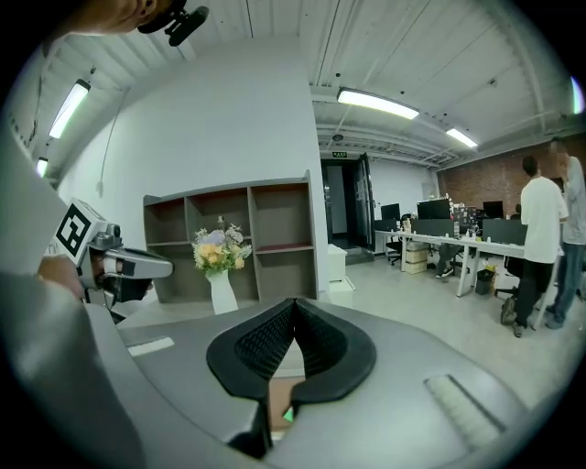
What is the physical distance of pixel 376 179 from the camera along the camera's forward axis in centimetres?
323.5

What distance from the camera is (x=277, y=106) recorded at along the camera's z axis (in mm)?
631

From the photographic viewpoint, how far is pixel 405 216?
259.5cm

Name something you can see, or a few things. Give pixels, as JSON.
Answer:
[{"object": "box", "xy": [287, 413]}]

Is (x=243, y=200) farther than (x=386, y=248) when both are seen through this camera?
No

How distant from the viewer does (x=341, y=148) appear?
289.0 centimetres

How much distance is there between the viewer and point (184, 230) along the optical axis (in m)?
0.633

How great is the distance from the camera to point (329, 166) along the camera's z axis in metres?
3.500

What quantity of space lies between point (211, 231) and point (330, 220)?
3.202 m

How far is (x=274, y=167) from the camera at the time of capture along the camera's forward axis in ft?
2.147

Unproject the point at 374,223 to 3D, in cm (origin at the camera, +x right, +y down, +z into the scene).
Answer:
(193.3, -17.8, 303.0)

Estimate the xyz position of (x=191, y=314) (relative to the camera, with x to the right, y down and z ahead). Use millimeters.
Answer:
(-487, 397, 508)

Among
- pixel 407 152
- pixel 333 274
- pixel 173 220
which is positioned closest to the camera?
pixel 173 220

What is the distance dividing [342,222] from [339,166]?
156.0 cm

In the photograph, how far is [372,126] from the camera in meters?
2.086

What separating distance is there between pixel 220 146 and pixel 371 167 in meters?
3.785

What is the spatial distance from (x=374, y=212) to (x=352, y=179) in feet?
3.521

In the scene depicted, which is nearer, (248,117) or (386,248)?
(248,117)
